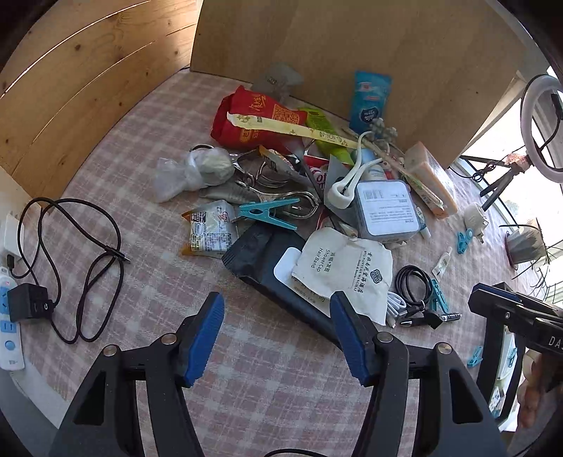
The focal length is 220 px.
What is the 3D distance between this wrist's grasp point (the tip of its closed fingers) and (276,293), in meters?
0.030

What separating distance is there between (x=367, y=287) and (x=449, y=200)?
226mm

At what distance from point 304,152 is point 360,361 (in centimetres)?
21.0

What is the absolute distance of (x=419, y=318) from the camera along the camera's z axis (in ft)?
0.667

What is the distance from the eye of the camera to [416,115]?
261mm

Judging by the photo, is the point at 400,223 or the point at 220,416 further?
the point at 400,223

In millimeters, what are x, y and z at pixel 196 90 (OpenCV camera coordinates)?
(-134, -241, 274)

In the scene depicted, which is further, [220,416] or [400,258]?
[400,258]

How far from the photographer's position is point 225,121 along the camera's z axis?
0.219m

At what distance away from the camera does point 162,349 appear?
0.063 metres

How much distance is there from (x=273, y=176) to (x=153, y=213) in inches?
5.11

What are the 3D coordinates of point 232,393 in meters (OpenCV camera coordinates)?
(-0.040, 0.136, 0.150)

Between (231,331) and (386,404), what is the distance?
0.152 meters

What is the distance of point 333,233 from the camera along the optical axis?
197mm

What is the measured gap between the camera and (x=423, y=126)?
270mm

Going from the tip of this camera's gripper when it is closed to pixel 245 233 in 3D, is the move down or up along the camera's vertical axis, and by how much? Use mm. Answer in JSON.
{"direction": "up", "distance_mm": 39}

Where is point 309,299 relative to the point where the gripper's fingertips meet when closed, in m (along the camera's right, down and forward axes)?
(0.025, 0.014, 0.035)

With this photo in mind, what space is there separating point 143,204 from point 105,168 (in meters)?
0.089

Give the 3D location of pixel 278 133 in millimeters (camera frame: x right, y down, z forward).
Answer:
(1, -107, 204)

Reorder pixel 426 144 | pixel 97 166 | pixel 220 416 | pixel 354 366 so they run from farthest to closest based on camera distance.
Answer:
pixel 426 144, pixel 97 166, pixel 220 416, pixel 354 366

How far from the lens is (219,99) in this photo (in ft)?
0.897

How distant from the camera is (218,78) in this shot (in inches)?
11.73

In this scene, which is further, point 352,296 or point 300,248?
point 300,248

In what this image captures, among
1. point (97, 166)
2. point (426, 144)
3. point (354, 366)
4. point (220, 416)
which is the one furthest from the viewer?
point (426, 144)

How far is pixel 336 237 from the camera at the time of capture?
195 millimetres

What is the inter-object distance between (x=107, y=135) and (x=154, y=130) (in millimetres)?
80

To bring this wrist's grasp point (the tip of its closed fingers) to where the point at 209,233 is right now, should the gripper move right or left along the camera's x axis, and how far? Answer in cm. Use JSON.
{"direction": "left", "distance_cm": 6.1}
